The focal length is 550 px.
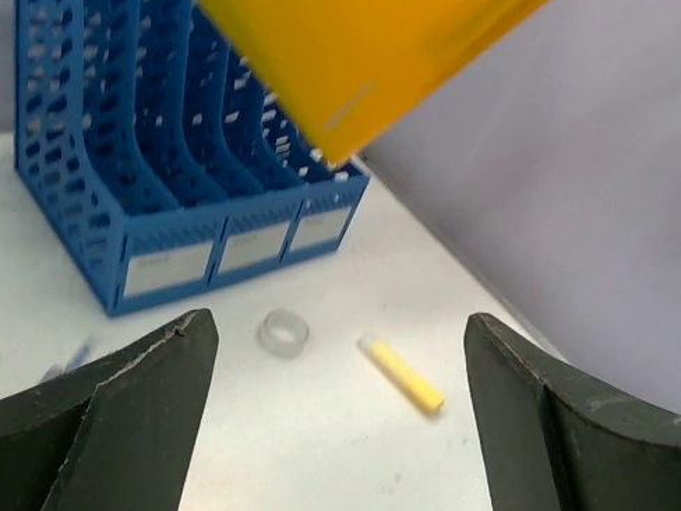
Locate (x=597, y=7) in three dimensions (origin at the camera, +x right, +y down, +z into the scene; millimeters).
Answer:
(336, -323, 702)

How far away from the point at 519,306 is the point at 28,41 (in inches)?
28.31

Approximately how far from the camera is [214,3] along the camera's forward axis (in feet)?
1.409

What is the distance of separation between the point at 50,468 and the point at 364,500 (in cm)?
46.0

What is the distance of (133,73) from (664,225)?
0.637 m

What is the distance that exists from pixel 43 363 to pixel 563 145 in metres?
0.686

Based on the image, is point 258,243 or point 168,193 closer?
point 168,193

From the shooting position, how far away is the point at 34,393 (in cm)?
9.1

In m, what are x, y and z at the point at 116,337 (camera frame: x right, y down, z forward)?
(-0.214, 0.078, 0.528)

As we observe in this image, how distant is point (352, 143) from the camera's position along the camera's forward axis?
42.4 cm

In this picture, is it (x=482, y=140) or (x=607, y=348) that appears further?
(x=482, y=140)

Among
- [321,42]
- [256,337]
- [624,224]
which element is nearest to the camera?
[321,42]

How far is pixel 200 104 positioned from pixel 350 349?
0.316 meters

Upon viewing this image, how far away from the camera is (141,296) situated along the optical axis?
0.545 metres

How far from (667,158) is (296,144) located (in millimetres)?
462

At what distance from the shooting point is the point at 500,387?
112 mm

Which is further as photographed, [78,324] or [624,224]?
[624,224]

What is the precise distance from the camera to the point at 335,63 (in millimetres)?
408

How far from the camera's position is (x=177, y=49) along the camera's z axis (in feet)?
1.752

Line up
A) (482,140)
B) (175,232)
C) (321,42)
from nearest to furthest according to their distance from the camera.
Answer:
(321,42) → (175,232) → (482,140)

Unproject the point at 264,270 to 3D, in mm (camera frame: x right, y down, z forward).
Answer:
(-90, 18, 660)

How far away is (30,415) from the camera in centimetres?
7.9

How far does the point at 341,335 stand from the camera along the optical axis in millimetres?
634
